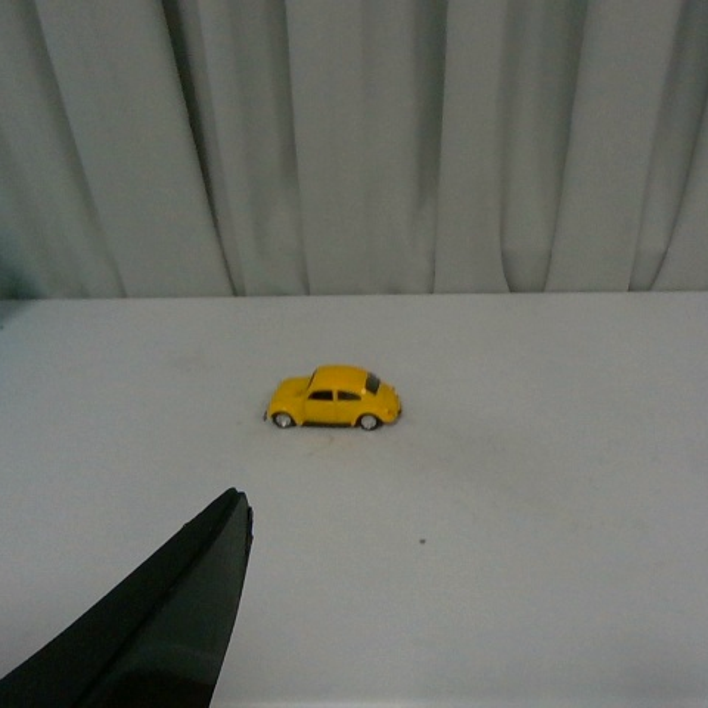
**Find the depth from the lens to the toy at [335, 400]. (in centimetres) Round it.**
About 48 cm from the camera.

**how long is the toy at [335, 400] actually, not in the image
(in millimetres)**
That's around 106 mm.

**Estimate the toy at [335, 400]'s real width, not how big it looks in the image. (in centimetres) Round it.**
roughly 5 cm

